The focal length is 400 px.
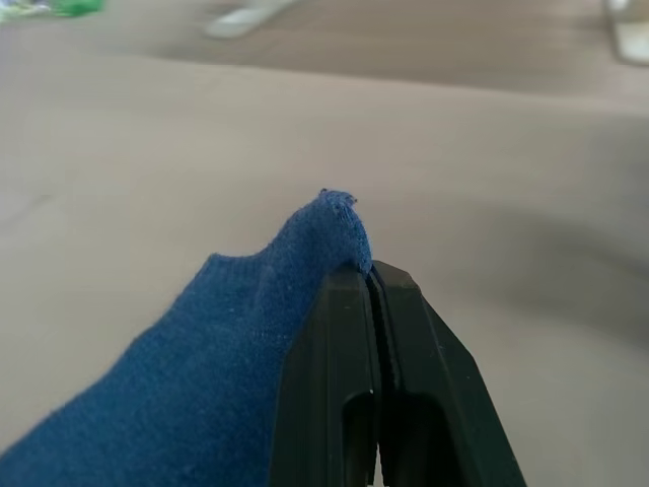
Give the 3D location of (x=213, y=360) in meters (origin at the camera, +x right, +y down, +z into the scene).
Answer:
(-0.033, 0.034, 0.118)

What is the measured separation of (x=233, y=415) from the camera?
10.1cm

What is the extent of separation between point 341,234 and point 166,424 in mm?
70

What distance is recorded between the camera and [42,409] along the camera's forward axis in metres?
0.124

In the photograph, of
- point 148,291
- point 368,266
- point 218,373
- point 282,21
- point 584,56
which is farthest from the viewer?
point 282,21

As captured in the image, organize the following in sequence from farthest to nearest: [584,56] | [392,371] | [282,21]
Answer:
[282,21]
[584,56]
[392,371]

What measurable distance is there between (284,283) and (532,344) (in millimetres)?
80

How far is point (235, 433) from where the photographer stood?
0.321 feet

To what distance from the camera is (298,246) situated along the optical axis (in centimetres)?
12.1

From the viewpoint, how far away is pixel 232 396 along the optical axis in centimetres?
10.5

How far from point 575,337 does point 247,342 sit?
10.1 centimetres

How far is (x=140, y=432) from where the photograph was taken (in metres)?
0.108

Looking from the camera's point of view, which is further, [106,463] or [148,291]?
[148,291]

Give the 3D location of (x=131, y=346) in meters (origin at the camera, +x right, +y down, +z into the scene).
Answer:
(-0.066, 0.034, 0.135)

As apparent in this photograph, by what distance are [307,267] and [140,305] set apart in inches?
3.00

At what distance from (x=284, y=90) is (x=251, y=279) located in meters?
0.182

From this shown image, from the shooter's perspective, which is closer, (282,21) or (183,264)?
(183,264)

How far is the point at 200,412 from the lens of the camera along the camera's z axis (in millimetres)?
105

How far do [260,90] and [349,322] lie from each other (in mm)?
253

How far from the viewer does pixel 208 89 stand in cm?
29.3

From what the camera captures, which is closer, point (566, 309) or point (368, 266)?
point (368, 266)

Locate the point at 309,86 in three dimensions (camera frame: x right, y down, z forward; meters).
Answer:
(-0.010, -0.111, 0.280)

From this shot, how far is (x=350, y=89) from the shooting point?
0.271m
